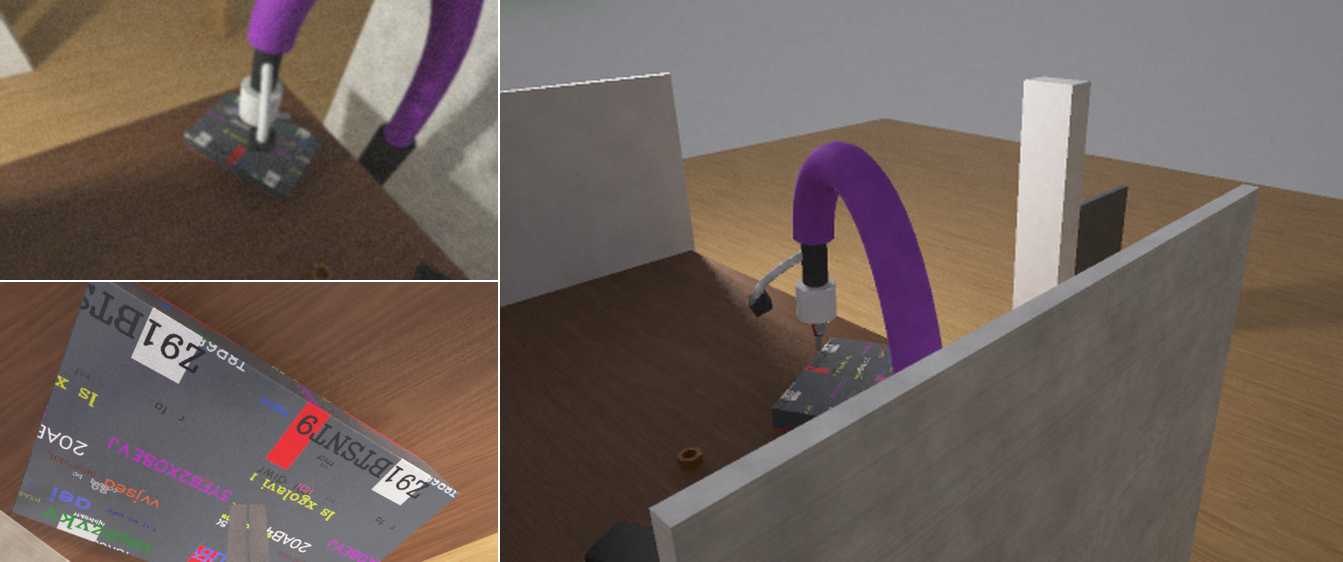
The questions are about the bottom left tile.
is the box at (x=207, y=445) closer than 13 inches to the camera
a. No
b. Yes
b. Yes
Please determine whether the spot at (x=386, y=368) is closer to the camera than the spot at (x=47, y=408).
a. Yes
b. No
b. No
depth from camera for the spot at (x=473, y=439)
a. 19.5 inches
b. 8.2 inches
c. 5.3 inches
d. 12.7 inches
b. 8.2 inches
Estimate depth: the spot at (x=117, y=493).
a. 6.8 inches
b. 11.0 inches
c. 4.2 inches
a. 6.8 inches
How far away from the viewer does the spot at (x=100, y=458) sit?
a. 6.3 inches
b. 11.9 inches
a. 6.3 inches
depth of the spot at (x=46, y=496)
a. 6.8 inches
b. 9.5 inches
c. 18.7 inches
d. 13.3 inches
a. 6.8 inches
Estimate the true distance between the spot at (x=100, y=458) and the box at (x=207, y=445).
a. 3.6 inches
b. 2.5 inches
b. 2.5 inches
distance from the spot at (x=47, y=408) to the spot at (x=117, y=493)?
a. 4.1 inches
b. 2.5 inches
b. 2.5 inches
